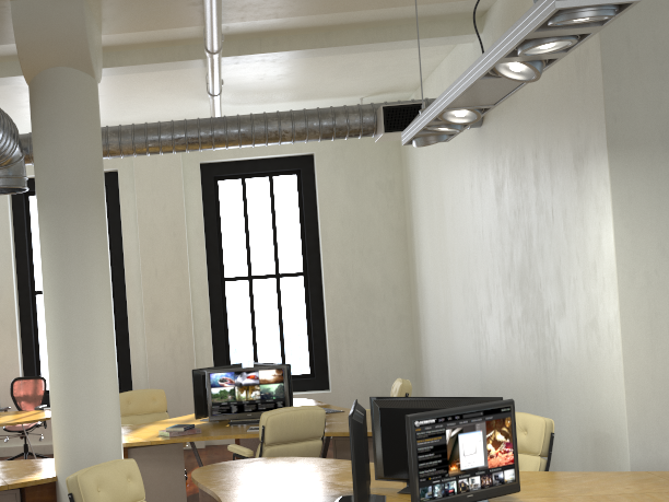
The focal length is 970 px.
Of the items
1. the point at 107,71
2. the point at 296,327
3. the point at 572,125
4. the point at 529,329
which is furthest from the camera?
the point at 296,327

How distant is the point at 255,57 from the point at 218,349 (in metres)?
5.27

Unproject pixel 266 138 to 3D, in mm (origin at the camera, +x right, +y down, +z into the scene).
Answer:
(-669, -1091, 9556)

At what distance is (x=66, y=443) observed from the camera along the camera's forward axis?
673cm

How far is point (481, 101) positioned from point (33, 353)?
957cm

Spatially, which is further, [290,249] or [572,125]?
[290,249]

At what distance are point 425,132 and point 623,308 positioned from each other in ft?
6.00

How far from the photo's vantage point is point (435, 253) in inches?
478

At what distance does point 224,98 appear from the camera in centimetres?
1195

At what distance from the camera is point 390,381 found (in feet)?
44.9

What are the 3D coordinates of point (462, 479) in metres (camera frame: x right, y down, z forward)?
(0.65, 1.19, 5.22)

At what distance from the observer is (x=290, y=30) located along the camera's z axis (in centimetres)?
930

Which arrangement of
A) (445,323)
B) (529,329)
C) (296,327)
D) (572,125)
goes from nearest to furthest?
1. (572,125)
2. (529,329)
3. (445,323)
4. (296,327)

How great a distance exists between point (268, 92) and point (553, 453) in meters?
5.63

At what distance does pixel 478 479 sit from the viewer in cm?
529

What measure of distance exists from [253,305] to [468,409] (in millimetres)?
8741

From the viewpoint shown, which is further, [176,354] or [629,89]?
[176,354]

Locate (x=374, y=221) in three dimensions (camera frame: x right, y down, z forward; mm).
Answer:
(514, -398, 13782)

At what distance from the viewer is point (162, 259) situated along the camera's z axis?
43.2 feet

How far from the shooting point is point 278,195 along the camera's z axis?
21.6 m

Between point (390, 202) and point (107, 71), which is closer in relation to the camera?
point (107, 71)

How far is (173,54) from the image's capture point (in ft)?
30.7

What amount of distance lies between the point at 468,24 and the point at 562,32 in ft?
18.6
